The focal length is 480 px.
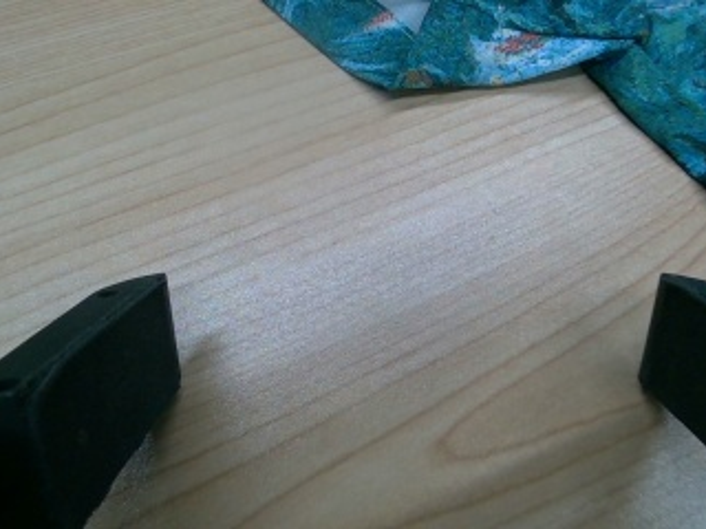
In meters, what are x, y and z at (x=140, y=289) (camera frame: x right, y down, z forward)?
(-0.034, 0.004, 0.077)

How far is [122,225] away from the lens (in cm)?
11.2

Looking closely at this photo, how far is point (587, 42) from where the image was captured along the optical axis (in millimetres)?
125

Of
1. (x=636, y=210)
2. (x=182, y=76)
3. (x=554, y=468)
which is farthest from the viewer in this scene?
(x=182, y=76)

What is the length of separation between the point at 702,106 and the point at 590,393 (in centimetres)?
8.2

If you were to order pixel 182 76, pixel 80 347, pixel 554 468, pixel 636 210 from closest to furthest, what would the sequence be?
pixel 80 347
pixel 554 468
pixel 636 210
pixel 182 76

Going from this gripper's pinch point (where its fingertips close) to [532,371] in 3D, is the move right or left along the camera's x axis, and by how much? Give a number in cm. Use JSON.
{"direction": "right", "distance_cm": 2.5}

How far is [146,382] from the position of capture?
0.076 m

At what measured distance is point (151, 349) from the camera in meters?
0.076

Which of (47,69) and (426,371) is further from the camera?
(47,69)

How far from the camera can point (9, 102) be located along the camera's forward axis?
0.130 m

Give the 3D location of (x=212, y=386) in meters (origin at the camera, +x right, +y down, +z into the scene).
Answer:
(-0.028, 0.024, 0.095)

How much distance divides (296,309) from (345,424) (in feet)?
0.085

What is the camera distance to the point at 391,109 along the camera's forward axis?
127 millimetres

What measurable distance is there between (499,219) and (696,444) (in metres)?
0.059

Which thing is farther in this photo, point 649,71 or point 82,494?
point 649,71

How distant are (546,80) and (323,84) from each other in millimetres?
62

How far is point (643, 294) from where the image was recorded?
0.336 feet

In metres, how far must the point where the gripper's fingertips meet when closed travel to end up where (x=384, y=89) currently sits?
0.058

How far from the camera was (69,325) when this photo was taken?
6.8 cm

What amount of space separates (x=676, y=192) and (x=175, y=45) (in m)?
0.140

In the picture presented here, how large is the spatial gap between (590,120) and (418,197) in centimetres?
5.3

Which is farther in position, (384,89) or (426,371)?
(384,89)

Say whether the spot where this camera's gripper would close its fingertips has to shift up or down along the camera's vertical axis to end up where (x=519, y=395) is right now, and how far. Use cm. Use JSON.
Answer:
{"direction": "down", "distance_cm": 1.8}

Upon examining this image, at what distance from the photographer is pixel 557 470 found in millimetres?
87

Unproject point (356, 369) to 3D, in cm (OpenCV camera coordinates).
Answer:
(0.1, 2.1, 9.7)

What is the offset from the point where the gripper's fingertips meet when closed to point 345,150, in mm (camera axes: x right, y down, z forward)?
(-13, -36, 8)
